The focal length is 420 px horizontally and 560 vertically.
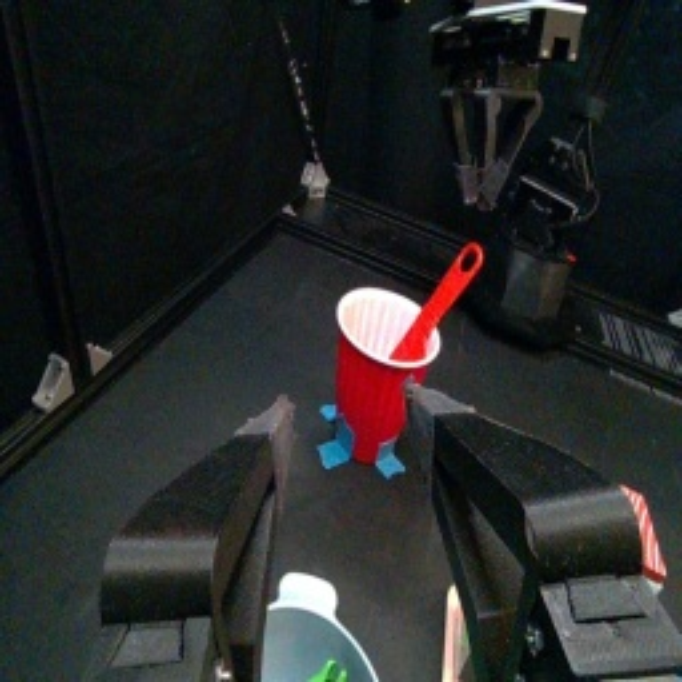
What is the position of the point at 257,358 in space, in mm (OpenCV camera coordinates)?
(-101, 13, 497)

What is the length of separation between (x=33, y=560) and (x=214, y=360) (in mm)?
220

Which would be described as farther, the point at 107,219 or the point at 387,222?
the point at 387,222

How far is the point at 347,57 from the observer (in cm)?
82.9

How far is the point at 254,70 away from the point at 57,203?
1.116ft

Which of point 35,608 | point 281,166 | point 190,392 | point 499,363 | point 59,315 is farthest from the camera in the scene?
point 281,166

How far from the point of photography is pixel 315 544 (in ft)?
1.160

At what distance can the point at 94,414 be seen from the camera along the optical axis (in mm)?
401

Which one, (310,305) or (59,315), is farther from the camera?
(310,305)

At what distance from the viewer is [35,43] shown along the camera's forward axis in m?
0.309

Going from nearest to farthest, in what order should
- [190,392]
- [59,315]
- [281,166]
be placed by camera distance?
1. [59,315]
2. [190,392]
3. [281,166]

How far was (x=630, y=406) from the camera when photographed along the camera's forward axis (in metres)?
0.572

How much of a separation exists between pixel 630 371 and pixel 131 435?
2.205 ft

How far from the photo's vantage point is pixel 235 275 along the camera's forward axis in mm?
604

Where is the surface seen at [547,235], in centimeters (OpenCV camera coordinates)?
(30.6, -12.1, 61.9)

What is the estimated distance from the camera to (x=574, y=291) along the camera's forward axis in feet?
2.563

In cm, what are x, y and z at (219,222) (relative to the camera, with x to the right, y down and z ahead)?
(-17.4, -12.9, 59.0)

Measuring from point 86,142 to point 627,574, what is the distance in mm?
440

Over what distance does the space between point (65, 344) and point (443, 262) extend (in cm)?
58.3

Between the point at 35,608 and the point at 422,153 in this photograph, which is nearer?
the point at 35,608

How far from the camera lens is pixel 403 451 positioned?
442mm

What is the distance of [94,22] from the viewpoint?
1.155 feet

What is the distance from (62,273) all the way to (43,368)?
0.231 feet
